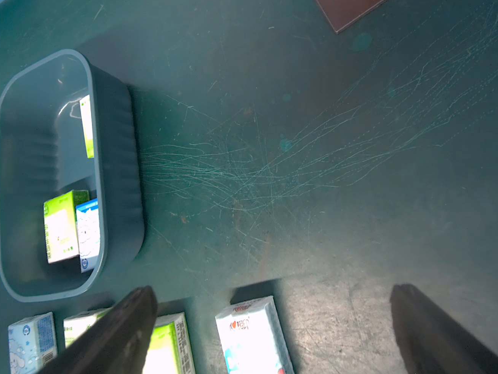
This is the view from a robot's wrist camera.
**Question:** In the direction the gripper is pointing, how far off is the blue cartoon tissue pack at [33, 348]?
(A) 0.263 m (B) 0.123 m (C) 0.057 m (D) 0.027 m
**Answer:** B

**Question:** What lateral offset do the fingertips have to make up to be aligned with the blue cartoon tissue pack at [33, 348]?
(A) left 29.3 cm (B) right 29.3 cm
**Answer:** A

